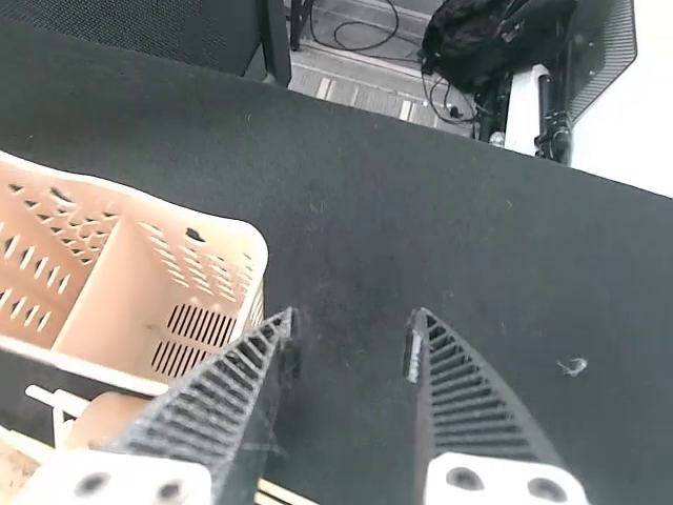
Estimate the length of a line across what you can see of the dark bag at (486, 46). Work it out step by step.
True size: about 28.6 cm
Edges: (423, 46), (563, 46)
Size in the image = 563 - 423 = 140 px
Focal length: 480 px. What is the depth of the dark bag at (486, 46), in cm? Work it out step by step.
Distance from the camera = focal length * true size / size in the image = 480 * 28.6 / 140 = 98.1 cm
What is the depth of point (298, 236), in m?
0.373
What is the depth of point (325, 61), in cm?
111.6
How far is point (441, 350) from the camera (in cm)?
10.9
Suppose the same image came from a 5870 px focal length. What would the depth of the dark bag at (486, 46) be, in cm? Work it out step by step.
Distance from the camera = focal length * true size / size in the image = 5870 * 28.6 / 140 = 1199.2 cm
